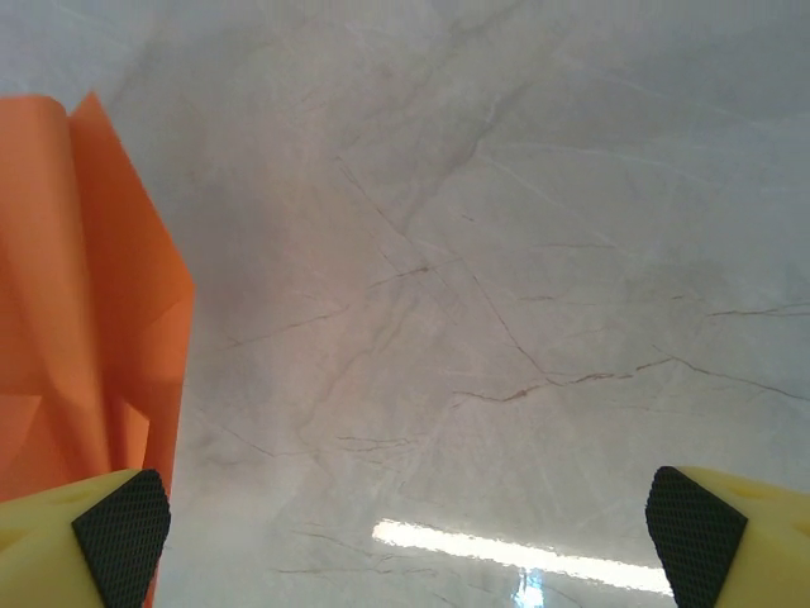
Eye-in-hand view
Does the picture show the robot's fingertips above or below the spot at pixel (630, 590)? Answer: In the picture, the robot's fingertips are above the spot at pixel (630, 590).
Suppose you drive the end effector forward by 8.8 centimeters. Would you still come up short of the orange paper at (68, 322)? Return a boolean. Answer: False
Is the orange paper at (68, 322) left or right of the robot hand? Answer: That's left.
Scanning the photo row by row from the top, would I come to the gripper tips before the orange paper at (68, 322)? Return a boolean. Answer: False.
